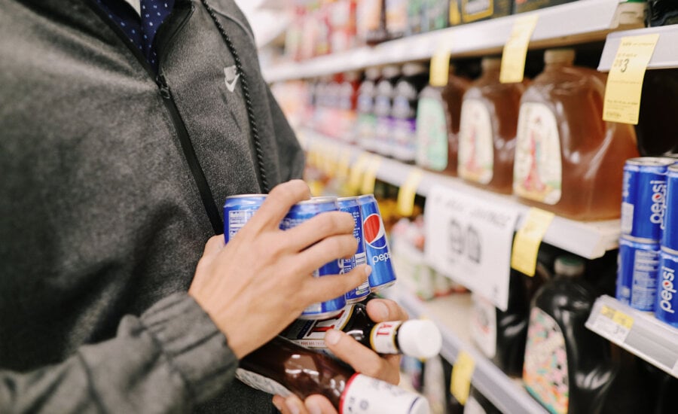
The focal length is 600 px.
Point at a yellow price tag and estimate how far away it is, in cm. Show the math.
Location: (627, 78)
Opposite edges: (615, 121), (640, 36)
Size in the image = sqrt((640 - 615)^2 + (121 - 36)^2) = 89 px
True size: about 9.9 cm
Distance from the camera = focal length * true size / size in the image = 600 * 9.9 / 89 = 66.7 cm
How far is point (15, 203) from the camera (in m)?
0.516
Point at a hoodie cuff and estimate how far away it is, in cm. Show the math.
Location: (192, 345)
Opposite edges: (161, 300), (221, 389)
Size in the image = sqrt((221 - 161)^2 + (389 - 300)^2) = 107 px
True size: about 8.8 cm
Distance from the camera = focal length * true size / size in the image = 600 * 8.8 / 107 = 49.3 cm
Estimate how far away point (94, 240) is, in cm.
54.7
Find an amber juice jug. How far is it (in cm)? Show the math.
Location: (570, 144)
Opposite edges: (557, 49), (581, 219)
Size in the image = sqrt((581 - 557)^2 + (219 - 49)^2) = 172 px
True size: about 24.2 cm
Distance from the camera = focal length * true size / size in the image = 600 * 24.2 / 172 = 84.4 cm
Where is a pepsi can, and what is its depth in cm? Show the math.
Location: (327, 268)
Opposite edges: (307, 200), (327, 318)
Size in the image = sqrt((327 - 307)^2 + (318 - 200)^2) = 120 px
True size: about 10.7 cm
Distance from the camera = focal length * true size / size in the image = 600 * 10.7 / 120 = 53.5 cm
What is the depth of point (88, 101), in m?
0.555
